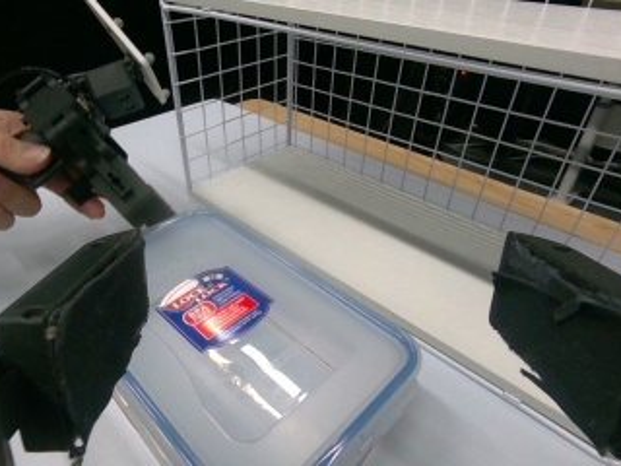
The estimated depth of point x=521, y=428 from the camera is 258 mm.
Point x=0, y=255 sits 353 mm from the camera.
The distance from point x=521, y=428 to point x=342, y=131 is 447 mm.
